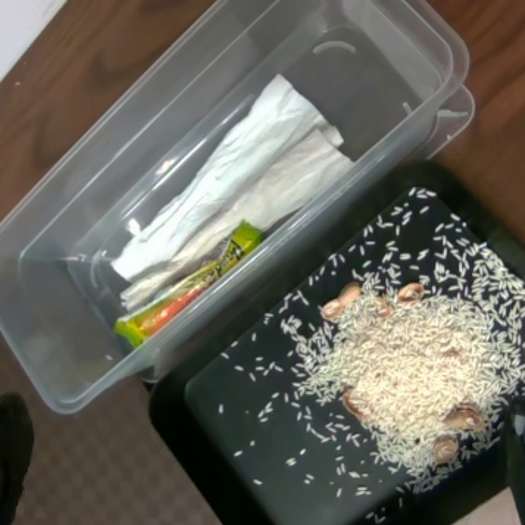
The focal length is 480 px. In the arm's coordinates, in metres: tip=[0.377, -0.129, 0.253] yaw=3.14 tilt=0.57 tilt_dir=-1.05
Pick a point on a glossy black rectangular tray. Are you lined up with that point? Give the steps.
Glossy black rectangular tray: at (259, 491)
Where the gripper would land: (374, 332)
Error right in the image ≈ -0.087 m
Error up in the image ≈ -0.123 m
Image right, in the arm's axes = (cos(yaw), sin(yaw)) = (cos(3.14), sin(3.14)) = (-1.000, 0.002)
Image up, in the arm's axes = (-sin(yaw), cos(yaw)) = (-0.002, -1.000)
Move = error right · image right + error up · image up = -0.087 · (-1.000, 0.002) + (-0.123) · (-0.002, -1.000) = (0.087, 0.123) m
Target = tip + move = (0.377, -0.129) + (0.087, 0.123) = (0.464, -0.006) m
Length of the move = √(0.087² + 0.123²) = 0.151 m
Lined up (within 0.02 m)? 0.151 ≥ 0.02, so no
